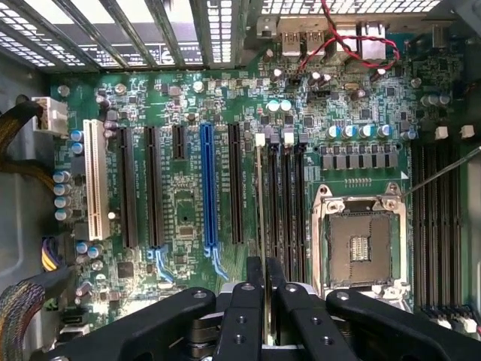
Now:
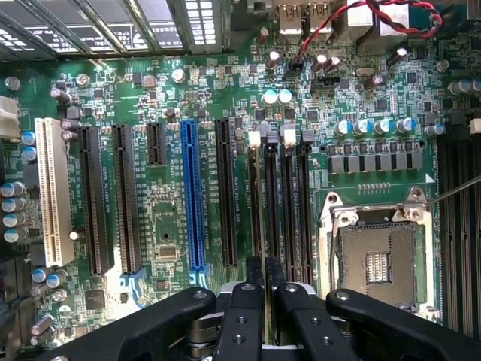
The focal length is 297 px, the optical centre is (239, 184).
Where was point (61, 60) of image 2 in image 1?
[102, 72]
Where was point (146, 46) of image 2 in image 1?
[172, 62]
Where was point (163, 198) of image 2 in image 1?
[183, 187]
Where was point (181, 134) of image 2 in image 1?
[200, 135]
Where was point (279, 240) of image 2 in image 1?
[279, 224]
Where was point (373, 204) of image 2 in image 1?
[356, 195]
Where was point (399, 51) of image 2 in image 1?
[379, 71]
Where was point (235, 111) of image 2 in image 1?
[244, 117]
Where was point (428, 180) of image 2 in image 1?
[403, 177]
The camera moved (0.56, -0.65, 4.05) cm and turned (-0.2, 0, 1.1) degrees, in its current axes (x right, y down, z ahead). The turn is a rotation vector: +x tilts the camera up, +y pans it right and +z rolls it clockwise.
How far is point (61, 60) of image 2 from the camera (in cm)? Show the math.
In image 1: (102, 72)
Lens distortion: small
With the camera's turn undone = (102, 72) rotated by (0.2, 0, -1.1) degrees = (100, 73)
Parallax in x = 100 - 61 = 39 px
Pixels from centre = 100 - 239 = -139 px
Depth = (focal length * move right - pixels from centre * move ahead) / parallax = (297 * 0.56 - (-139) * 4.05) / 39 = (166.32 - (-562.95)) / 39 = 729.27 / 39 = 18.7 cm
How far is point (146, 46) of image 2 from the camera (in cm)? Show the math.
In image 1: (172, 62)
Lens distortion: small
With the camera's turn undone = (172, 62) rotated by (0.2, 0, -1.1) degrees = (170, 62)
Parallax in x = 170 - 146 = 24 px
Pixels from centre = 170 - 239 = -69 px
Depth = (focal length * move right - pixels from centre * move ahead) / parallax = (297 * 0.56 - (-69) * 4.05) / 24 = (166.32 - (-279.45)) / 24 = 445.77 / 24 = 18.6 cm
